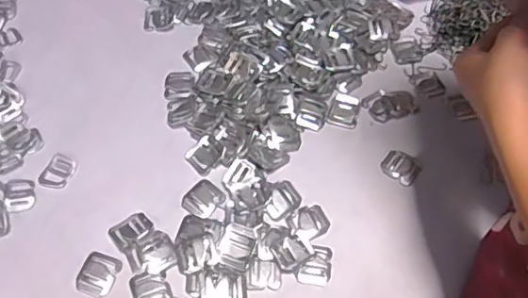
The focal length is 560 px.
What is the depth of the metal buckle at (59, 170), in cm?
52.3
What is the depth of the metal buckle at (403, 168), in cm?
53.8
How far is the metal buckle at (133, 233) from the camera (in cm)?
48.9
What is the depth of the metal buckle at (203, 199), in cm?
51.2
